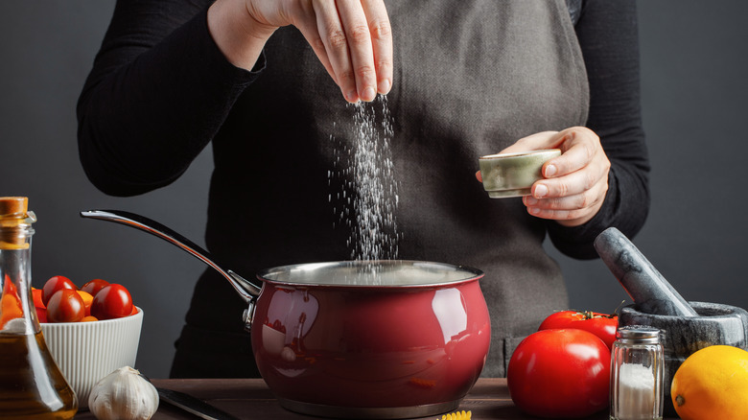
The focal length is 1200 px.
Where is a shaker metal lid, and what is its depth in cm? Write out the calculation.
Position in the image: (639, 334)
Opposite edges: (616, 333), (660, 336)
Apparent span = sqrt((660 - 616)^2 + (336 - 333)^2) = 44 px
Actual span ≈ 3.5 cm
Distance = focal length * actual span / apparent span = 1200 * 3.5 / 44 = 95.5 cm
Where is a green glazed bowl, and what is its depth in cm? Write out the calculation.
Position in the image: (513, 172)
Opposite edges: (483, 182), (560, 154)
Apparent span = sqrt((560 - 483)^2 + (182 - 154)^2) = 82 px
Actual span ≈ 8.1 cm
Distance = focal length * actual span / apparent span = 1200 * 8.1 / 82 = 118.5 cm
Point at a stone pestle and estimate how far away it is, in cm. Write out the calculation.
Position in the image: (640, 276)
Opposite edges: (598, 235), (687, 316)
Apparent span = sqrt((687 - 598)^2 + (316 - 235)^2) = 120 px
Actual span ≈ 10.4 cm
Distance = focal length * actual span / apparent span = 1200 * 10.4 / 120 = 104.0 cm
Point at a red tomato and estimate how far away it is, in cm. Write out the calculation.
Position in the image: (585, 323)
Opposite edges: (546, 318), (617, 328)
Apparent span = sqrt((617 - 546)^2 + (328 - 318)^2) = 72 px
Actual span ≈ 6.7 cm
Distance = focal length * actual span / apparent span = 1200 * 6.7 / 72 = 111.7 cm
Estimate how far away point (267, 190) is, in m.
1.398
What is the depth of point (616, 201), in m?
1.467
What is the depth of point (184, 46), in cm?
123.2
